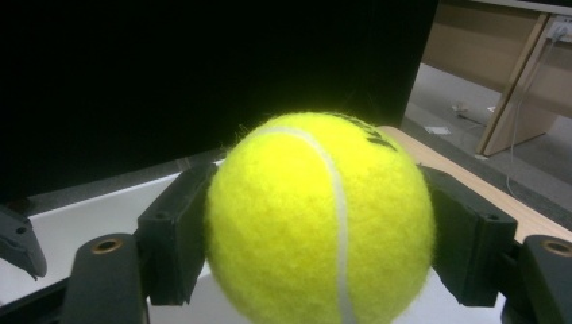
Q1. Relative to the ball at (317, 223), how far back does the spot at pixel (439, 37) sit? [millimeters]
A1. 1538

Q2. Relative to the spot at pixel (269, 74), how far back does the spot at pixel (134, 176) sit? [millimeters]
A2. 245

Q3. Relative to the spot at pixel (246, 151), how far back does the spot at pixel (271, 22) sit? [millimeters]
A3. 978

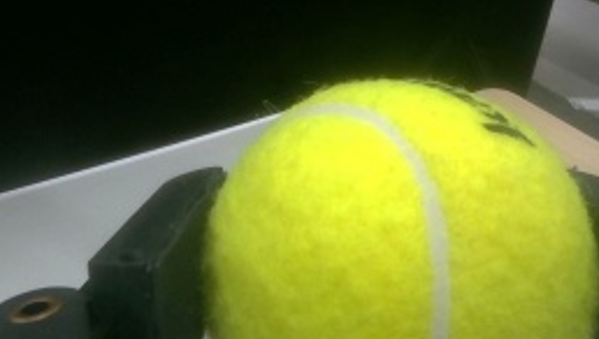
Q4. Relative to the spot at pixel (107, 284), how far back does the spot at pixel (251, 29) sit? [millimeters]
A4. 1100

